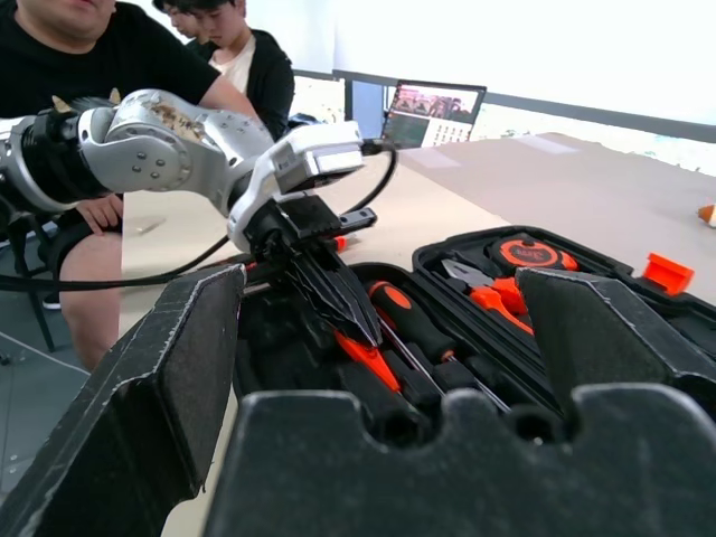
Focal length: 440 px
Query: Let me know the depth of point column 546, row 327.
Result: roughly 0.092 metres
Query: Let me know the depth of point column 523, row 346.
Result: roughly 0.256 metres
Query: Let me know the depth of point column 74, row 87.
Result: roughly 0.868 metres
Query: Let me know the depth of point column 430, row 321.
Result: roughly 0.285 metres
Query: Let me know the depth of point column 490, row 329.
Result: roughly 0.271 metres
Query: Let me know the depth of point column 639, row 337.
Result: roughly 0.063 metres
